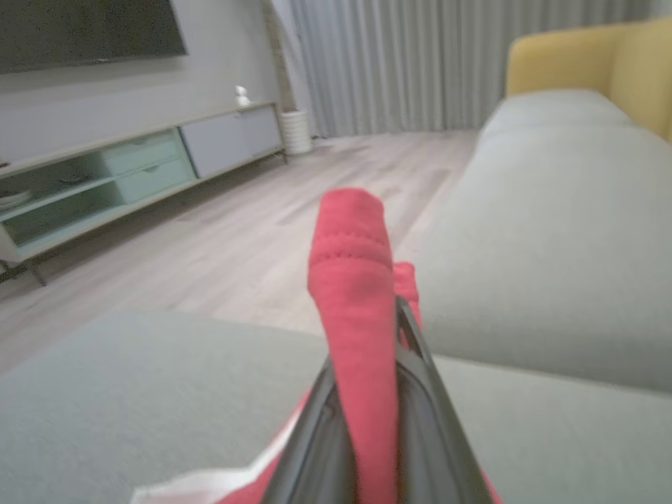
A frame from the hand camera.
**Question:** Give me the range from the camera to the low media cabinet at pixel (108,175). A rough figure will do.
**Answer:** 189cm

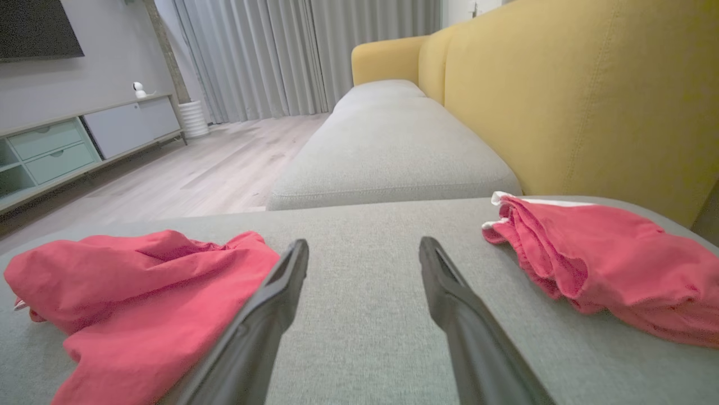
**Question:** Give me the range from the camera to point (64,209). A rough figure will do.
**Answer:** 163cm

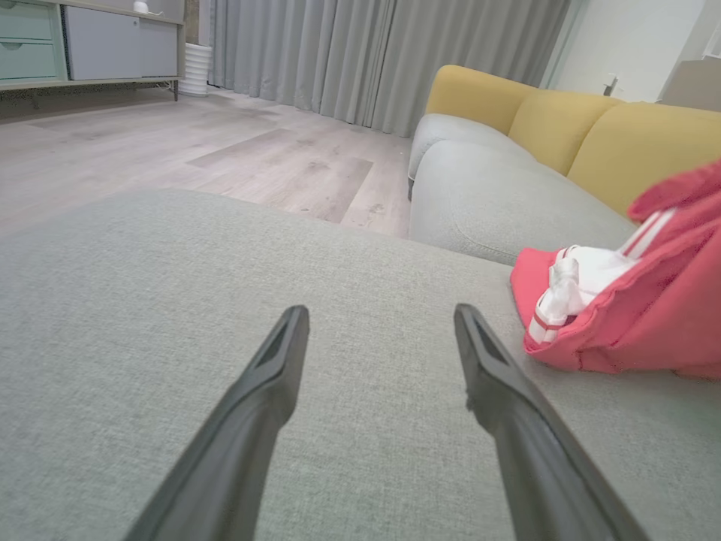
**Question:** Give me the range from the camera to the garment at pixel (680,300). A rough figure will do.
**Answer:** 22cm

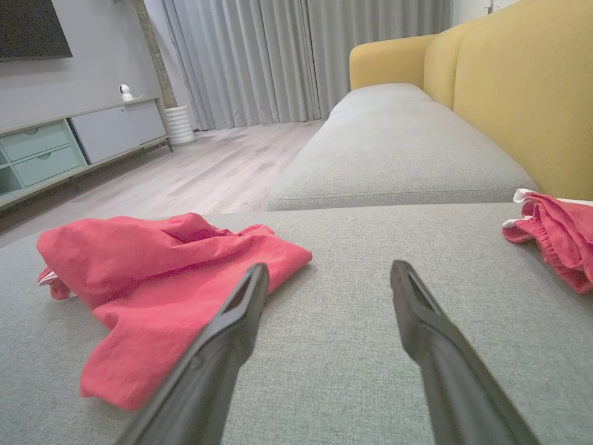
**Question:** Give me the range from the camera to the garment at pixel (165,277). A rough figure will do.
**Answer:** 28cm

